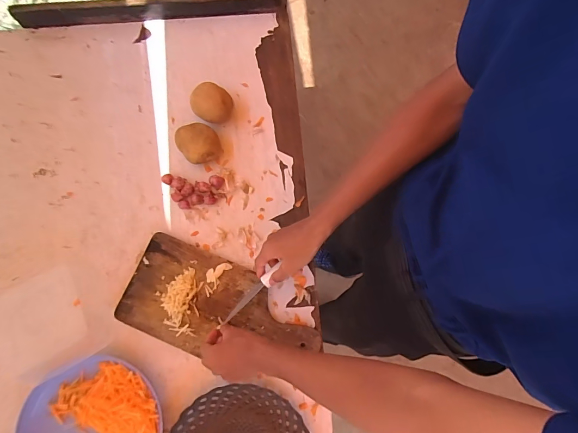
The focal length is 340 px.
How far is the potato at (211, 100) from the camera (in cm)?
64.4
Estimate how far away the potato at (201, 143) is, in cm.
63.0
